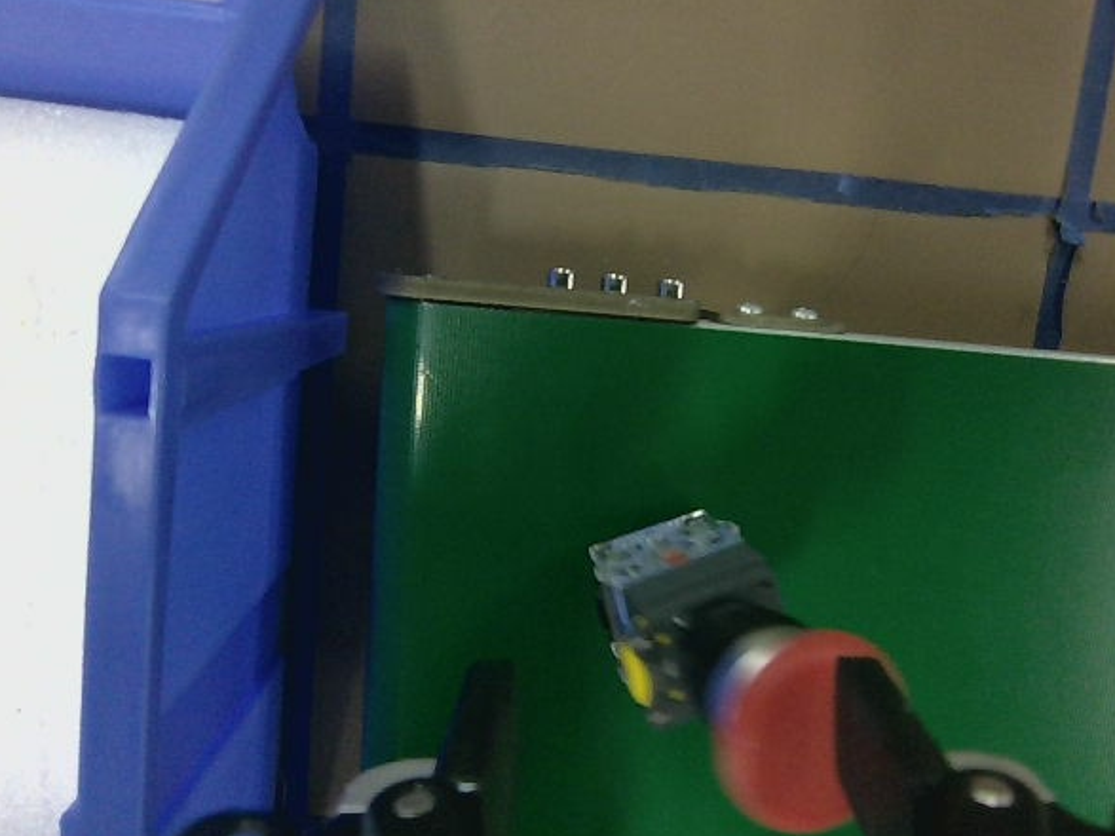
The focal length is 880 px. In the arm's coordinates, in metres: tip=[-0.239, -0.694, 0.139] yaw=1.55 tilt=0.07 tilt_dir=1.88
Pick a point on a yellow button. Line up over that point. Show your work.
Yellow button: pixel (639, 679)
Where the gripper would land: (650, 636)
Error right in the picture: about -0.003 m
Error up in the picture: about -0.010 m
Picture right, in the arm's axes = (cos(yaw), sin(yaw)) = (cos(1.55), sin(1.55)) = (0.021, 1.000)
Picture up, in the arm's axes = (-sin(yaw), cos(yaw)) = (-1.000, 0.021)
Move = error right * picture right + error up * picture up = -0.003 * (0.021, 1.000) + (-0.010) * (-1.000, 0.021) = (0.010, -0.003) m
Target = tip + move = (-0.239, -0.694) + (0.010, -0.003) = (-0.229, -0.697) m
Distance to move = sqrt(0.010^2 + (-0.003)^2) = 0.010 m
Lined up before the move (within 0.02 m)? 0.010 < 0.02, so yes
